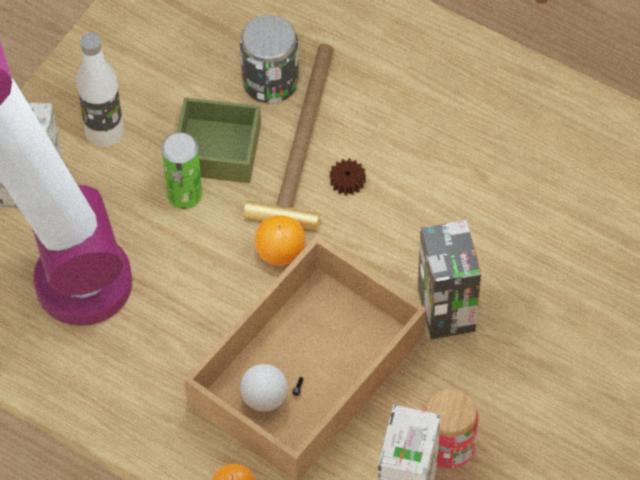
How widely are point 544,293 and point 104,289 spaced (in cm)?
64.4

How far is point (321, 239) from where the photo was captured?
10.945ft

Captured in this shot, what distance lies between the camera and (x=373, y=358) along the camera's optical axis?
3314 mm

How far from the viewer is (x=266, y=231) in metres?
3.355

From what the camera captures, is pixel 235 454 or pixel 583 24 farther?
pixel 583 24

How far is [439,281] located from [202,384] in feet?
1.216

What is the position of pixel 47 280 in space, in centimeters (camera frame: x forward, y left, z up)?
(324.4, 38.5, -5.7)

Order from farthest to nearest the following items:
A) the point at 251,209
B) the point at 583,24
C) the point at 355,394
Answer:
1. the point at 583,24
2. the point at 251,209
3. the point at 355,394

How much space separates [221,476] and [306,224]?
1.468 ft

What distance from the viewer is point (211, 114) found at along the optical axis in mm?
3519

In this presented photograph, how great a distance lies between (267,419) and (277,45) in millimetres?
584

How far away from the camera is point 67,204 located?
3.137m

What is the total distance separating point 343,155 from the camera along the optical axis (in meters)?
3.503

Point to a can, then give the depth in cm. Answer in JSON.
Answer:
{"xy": [182, 170], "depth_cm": 336.0}

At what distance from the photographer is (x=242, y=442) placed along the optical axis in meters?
3.243

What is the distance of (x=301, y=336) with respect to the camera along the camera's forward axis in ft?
10.939

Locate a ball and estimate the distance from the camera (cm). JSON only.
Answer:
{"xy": [263, 387], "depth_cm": 322.0}

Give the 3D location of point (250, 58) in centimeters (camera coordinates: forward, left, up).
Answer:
(347.2, 10.5, 27.4)

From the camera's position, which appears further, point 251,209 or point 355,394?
point 251,209
